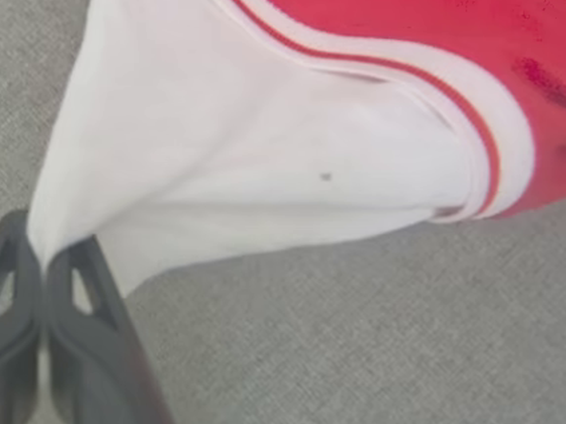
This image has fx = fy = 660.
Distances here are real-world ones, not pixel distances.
What's the straight distance from the spot at (333, 401) over to the spot at (261, 397)? Round it. Tell me briefly.
Answer: Looks like 1 inch.
Guess how far the spot at (261, 397) is from the lens. Round it. Tell me briefly.
Answer: I'd estimate 9 inches.
ok so the spot at (244, 296) and the spot at (217, 52), which one is further away from the camera in this shot
Tell me briefly.
Answer: The spot at (244, 296), by depth.
Estimate depth: the spot at (333, 401). Round it. Tell me briefly.
Answer: I'd say 9 inches.
the spot at (301, 87) or the spot at (371, 280) nearer to camera
Tell me briefly.
Answer: The spot at (301, 87) is the nearer one.
Between the spot at (244, 296) and the spot at (371, 280), what's the distance? Round it. Tell me briefly.
Answer: It comes to 2 inches.
Estimate the camera's range to the spot at (565, 335). Round it. Tell me briefly.
Answer: It's 11 inches away.
